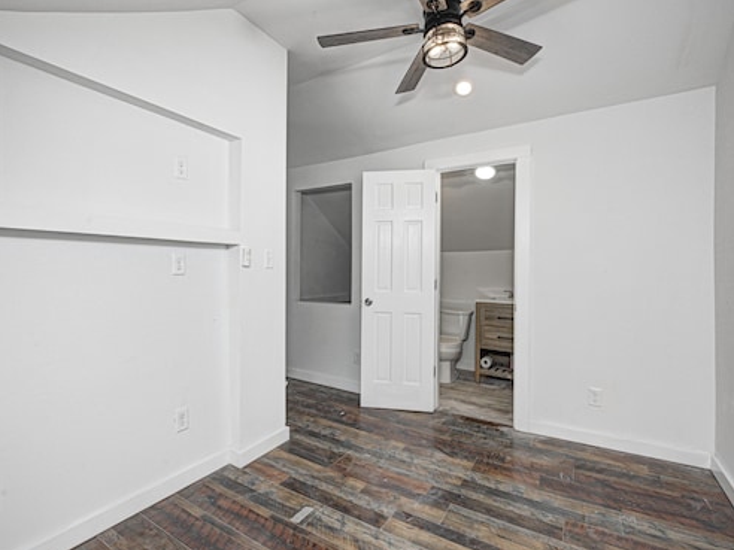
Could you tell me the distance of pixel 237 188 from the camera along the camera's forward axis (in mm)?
2311

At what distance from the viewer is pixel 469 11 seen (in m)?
1.75

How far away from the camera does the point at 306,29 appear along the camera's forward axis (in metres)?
2.39

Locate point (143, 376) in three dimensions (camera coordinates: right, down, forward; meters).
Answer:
(-1.14, 0.51, 1.90)

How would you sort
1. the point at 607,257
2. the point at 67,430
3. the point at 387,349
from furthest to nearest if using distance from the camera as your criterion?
the point at 387,349, the point at 607,257, the point at 67,430

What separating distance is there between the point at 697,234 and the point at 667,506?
1.57 m

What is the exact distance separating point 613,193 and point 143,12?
9.80ft

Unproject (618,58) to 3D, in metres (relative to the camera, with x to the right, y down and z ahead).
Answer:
(1.49, -1.31, 2.49)

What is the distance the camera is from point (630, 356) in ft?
9.11

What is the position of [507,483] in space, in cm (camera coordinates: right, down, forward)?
(77, 116, 229)

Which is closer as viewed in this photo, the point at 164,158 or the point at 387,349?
the point at 164,158

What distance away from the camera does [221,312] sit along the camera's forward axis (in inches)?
91.6

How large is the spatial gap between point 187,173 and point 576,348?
9.25 feet

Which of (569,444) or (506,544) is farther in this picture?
(569,444)

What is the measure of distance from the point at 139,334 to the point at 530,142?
291 centimetres

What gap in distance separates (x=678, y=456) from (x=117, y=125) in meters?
3.72

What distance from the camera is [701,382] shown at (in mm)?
2613

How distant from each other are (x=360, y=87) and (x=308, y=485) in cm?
279

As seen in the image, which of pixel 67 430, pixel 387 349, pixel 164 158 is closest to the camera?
pixel 67 430

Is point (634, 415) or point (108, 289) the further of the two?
point (634, 415)

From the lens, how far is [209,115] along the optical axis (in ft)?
6.88

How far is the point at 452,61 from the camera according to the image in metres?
1.96

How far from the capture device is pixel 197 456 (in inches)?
85.8
